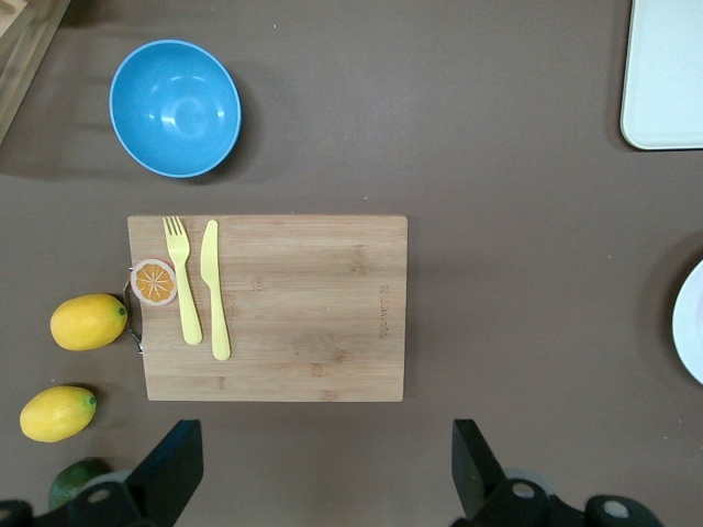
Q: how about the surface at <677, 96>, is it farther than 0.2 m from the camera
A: yep
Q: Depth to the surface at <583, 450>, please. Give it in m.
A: approximately 0.573 m
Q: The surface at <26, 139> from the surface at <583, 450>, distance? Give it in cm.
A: approximately 80.2 cm
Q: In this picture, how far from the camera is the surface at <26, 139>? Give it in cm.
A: approximately 49.0 cm
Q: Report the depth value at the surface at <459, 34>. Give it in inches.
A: approximately 18.4 in
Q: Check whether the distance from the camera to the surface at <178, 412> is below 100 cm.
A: yep
